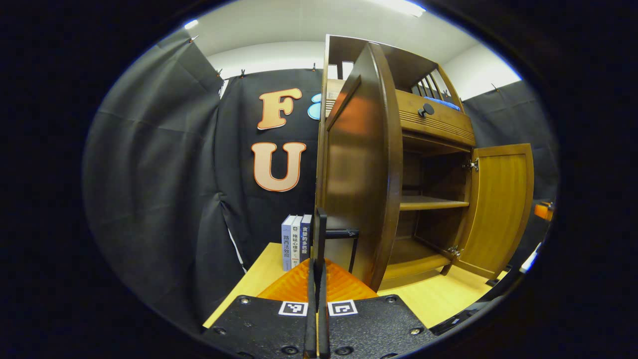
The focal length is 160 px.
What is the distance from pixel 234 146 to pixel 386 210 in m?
0.956

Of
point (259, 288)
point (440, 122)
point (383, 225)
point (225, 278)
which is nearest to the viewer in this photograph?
point (383, 225)

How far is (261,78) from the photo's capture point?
0.838m

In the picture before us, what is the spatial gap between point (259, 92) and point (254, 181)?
0.652m

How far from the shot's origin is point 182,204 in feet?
1.837

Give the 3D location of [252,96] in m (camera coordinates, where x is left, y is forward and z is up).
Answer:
(0.421, 0.832, 0.624)

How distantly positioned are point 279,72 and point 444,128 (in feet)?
3.533

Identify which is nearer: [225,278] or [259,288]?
[259,288]

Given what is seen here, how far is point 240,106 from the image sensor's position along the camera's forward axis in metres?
0.832

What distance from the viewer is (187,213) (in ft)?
1.926

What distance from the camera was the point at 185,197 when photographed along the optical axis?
0.588 metres

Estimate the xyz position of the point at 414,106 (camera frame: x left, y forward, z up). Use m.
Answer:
(-0.243, 0.305, 0.215)

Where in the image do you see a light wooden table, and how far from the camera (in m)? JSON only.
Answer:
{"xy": [259, 284], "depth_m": 0.459}

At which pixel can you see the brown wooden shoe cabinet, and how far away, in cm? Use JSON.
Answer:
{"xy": [433, 119], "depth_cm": 30.8}

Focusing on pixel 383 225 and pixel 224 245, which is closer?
pixel 383 225

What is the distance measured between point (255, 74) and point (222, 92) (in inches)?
11.07

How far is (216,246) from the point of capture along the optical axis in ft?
2.442

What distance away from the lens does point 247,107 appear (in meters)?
0.833

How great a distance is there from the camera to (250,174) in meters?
0.868
